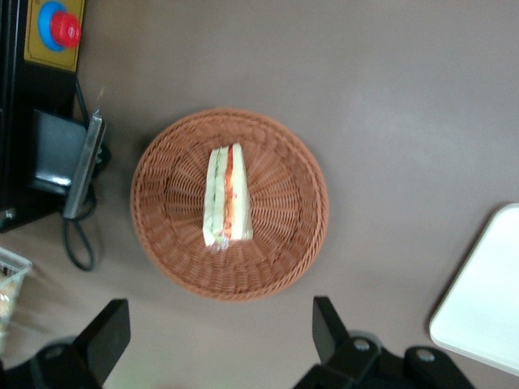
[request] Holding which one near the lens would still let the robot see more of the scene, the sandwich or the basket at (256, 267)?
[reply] The sandwich.
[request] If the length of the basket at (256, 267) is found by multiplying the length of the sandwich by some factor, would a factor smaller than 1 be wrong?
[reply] Yes.
